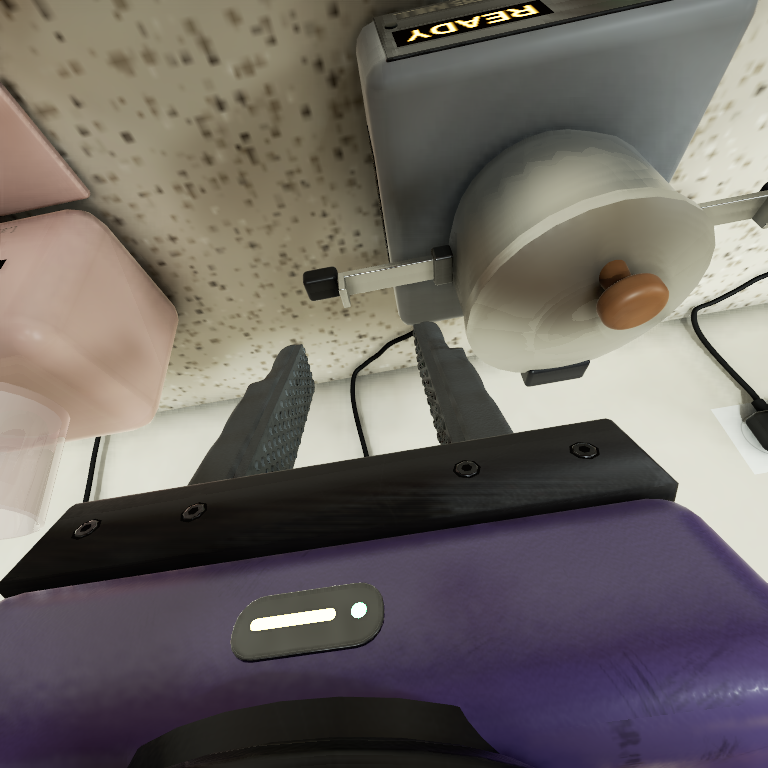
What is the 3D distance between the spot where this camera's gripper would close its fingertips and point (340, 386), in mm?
348

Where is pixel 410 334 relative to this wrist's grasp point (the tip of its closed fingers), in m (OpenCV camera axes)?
(0.042, -0.046, 0.277)

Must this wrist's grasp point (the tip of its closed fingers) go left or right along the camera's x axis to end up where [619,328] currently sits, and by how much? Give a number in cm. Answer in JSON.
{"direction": "right", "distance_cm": 11.4}

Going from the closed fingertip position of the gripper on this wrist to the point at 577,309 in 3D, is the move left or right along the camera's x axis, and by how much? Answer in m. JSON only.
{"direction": "right", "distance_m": 0.104}

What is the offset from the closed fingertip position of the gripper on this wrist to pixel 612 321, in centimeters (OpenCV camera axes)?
(10.8, -1.4, -2.1)

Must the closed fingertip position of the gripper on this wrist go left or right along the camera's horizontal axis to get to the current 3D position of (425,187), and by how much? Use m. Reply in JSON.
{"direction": "right", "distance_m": 0.035}

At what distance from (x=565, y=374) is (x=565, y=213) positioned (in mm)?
121

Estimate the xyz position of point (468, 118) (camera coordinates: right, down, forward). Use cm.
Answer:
(4.4, -13.8, 20.0)

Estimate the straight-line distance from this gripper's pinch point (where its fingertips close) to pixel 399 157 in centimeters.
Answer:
11.7

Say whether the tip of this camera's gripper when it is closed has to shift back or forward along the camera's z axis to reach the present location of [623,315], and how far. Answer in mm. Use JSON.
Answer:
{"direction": "back", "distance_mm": 24}

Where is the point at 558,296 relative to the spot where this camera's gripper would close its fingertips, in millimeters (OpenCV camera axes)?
(93, -28, -3)

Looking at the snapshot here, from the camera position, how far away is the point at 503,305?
0.631ft

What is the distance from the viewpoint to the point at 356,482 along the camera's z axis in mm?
70

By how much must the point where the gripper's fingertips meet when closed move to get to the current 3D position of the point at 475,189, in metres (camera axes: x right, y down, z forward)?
(0.061, -0.094, 0.026)

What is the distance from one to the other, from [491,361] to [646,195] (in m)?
0.110

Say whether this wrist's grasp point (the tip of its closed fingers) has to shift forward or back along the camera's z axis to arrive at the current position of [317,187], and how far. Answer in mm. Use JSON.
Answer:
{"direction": "forward", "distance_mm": 121}

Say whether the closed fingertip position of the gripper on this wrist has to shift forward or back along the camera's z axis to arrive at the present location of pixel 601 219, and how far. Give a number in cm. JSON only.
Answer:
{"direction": "back", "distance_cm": 2.4}

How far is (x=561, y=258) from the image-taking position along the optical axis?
0.171 m

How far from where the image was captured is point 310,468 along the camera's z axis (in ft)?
0.251

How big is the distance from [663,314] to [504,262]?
0.108 meters
